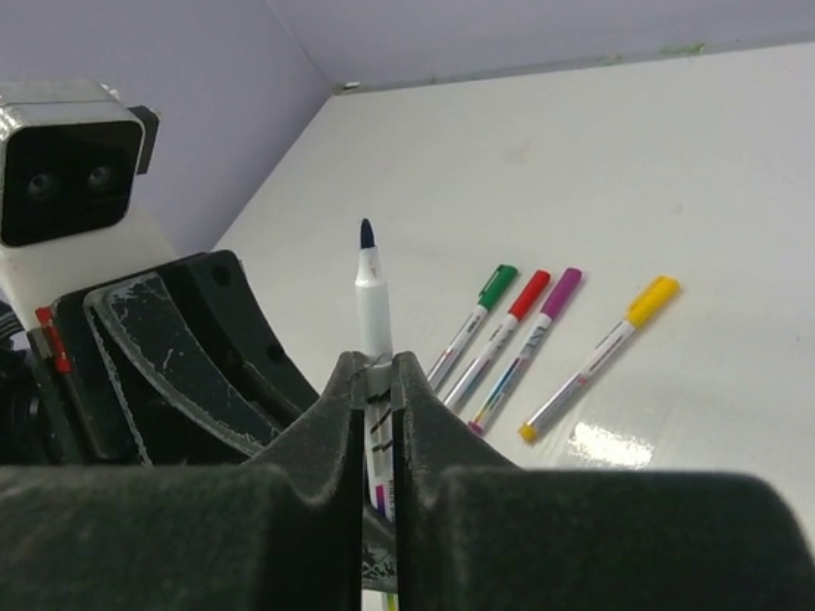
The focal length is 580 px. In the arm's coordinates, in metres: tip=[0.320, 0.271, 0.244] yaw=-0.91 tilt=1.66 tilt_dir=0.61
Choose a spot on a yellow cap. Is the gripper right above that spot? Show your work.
Yellow cap: pixel (660, 293)
Going straight down, the gripper lands at: (379, 365)
Gap right in the picture ≈ 0.081 m
Gap up in the picture ≈ 0.170 m
Picture right, in the arm's axes = (cos(yaw), sin(yaw)) = (cos(-0.91), sin(-0.91)) = (0.614, -0.790)
Picture up, in the arm's axes = (-sin(yaw), cos(yaw)) = (0.790, 0.614)
Move = gap right × picture right + gap up × picture up = 0.081 × (0.614, -0.790) + 0.170 × (0.790, 0.614) = (0.184, 0.040) m
Target = tip + move = (0.320, 0.271) + (0.184, 0.040) = (0.504, 0.311) m
Distance to move = √(0.184² + 0.040²) = 0.188 m
Lined up (within 0.02 m)? 0.188 ≥ 0.02, so no
